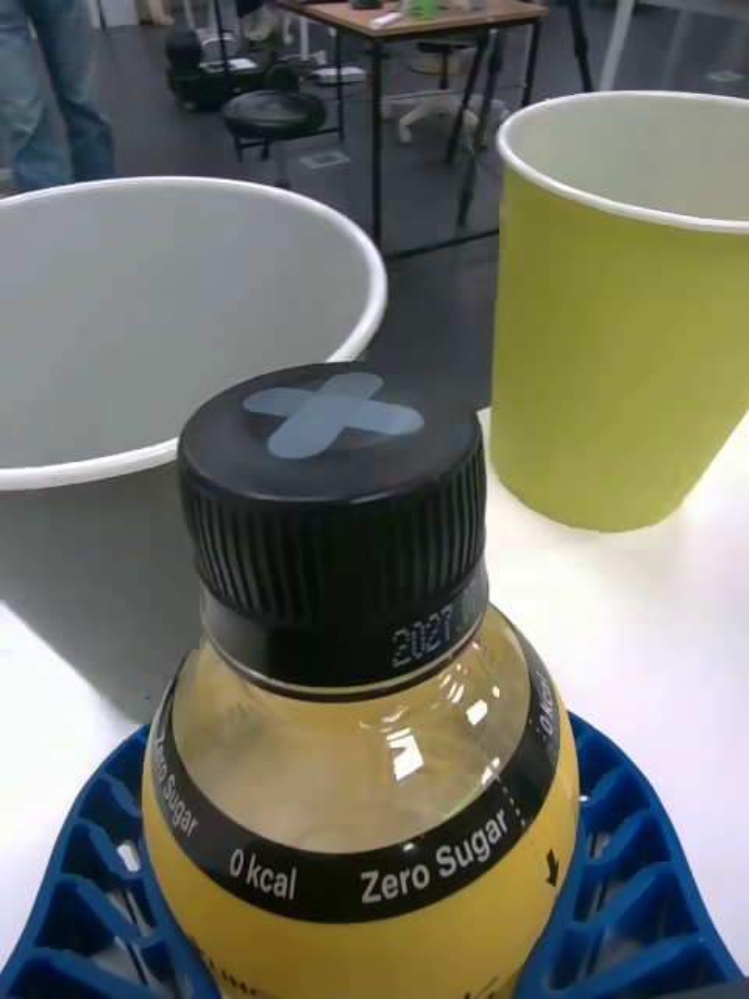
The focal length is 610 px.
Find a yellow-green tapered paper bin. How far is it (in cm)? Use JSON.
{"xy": [623, 341], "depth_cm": 31.7}
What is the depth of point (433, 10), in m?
1.68
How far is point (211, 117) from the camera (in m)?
3.11
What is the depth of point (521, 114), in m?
0.36
